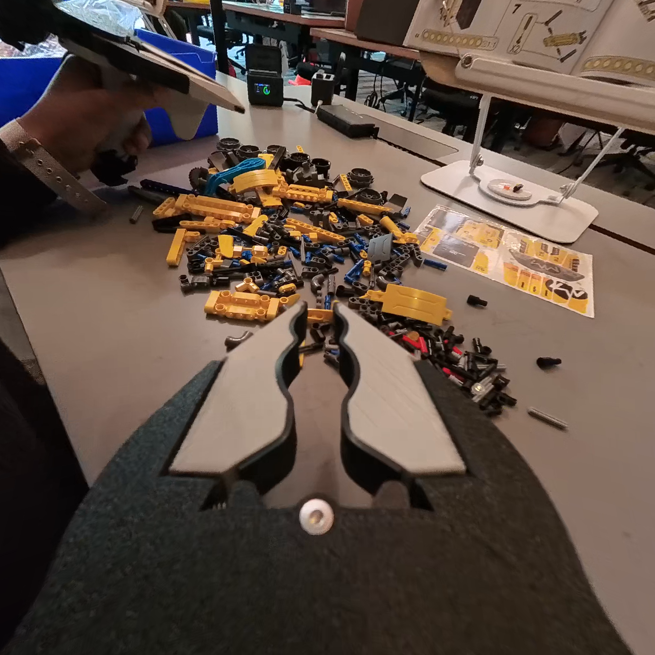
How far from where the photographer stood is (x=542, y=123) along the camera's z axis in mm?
3093

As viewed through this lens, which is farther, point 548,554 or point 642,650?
point 642,650

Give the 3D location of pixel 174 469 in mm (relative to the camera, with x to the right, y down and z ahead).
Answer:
(-34, 31, 63)

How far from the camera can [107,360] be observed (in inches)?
7.68

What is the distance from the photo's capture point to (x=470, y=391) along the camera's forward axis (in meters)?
0.204

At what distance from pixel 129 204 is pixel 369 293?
28.9 cm

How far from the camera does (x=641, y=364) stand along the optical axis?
0.795 feet

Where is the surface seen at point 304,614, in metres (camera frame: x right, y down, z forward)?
(-0.003, 0.041, 0.040)

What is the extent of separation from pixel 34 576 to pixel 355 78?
9.443 ft

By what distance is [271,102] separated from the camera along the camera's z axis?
25.43 inches

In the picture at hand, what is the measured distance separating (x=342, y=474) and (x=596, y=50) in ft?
1.397

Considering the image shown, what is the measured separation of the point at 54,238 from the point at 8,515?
9.69 inches

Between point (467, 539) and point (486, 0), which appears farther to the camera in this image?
point (486, 0)

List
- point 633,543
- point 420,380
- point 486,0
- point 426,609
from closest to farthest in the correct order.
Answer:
point 426,609, point 420,380, point 633,543, point 486,0

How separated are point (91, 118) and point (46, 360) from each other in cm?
23.2

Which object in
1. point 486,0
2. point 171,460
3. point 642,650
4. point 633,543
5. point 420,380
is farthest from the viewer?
point 486,0

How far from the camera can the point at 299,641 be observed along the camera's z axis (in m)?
0.038

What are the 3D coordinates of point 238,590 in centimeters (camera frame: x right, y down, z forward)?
(-1.3, 4.0, 4.3)

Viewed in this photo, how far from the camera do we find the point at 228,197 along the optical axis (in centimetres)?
34.8

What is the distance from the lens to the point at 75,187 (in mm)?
276

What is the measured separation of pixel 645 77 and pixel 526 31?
0.375ft

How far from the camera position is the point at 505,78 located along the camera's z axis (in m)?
0.310

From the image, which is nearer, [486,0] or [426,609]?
[426,609]
